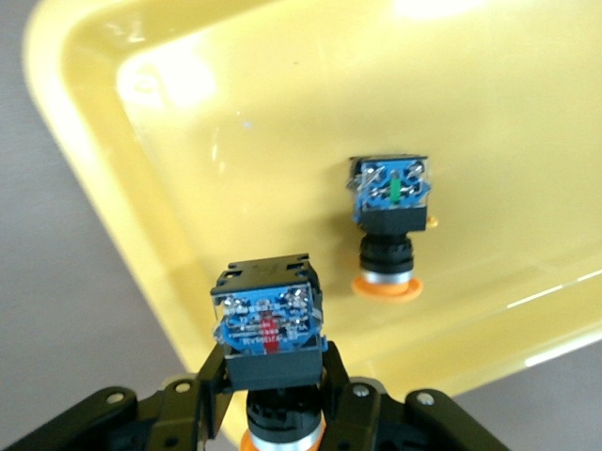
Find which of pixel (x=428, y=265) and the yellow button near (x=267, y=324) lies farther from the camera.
pixel (x=428, y=265)

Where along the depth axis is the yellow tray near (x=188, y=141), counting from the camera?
about 18.8cm

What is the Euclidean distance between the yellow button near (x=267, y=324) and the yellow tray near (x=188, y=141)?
about 11.2cm

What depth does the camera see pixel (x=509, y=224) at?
about 22.5cm

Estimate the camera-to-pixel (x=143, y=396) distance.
about 23.0cm

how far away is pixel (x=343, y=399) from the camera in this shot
about 11.1cm

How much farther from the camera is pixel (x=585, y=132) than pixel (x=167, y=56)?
about 3.9cm

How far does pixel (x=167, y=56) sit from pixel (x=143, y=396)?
about 20.2cm

